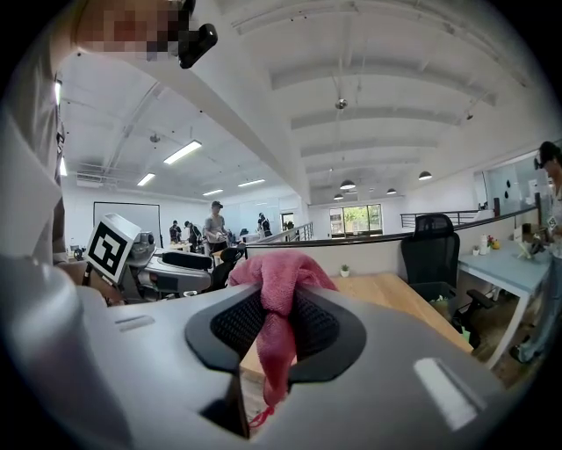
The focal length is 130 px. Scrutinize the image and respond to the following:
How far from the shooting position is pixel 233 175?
17.722 ft

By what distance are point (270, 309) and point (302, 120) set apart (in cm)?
392.6

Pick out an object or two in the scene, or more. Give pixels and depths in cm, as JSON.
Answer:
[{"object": "cloth", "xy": [278, 281], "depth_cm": 8.7}, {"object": "table", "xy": [386, 295], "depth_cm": 54.2}]

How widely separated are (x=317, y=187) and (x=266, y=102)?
18.007 feet

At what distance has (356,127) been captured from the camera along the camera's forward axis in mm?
2990

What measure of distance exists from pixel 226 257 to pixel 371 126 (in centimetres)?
467.1

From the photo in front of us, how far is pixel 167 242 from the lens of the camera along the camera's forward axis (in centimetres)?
421.0

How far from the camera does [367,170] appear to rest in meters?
5.169

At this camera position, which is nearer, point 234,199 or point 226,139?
point 226,139

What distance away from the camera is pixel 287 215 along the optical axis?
583.7cm

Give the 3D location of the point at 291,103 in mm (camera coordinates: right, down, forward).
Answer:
(260, -2557, 2351)

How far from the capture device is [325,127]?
3.079 meters

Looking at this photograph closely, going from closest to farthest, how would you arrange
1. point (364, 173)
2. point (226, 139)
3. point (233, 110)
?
point (233, 110)
point (226, 139)
point (364, 173)

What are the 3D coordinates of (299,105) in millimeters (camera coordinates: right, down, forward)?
(446, -2590, 2426)

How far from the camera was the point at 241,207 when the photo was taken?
6.168 meters

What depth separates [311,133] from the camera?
333.5cm

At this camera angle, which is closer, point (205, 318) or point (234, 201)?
point (205, 318)

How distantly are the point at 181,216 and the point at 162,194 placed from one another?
120.9cm
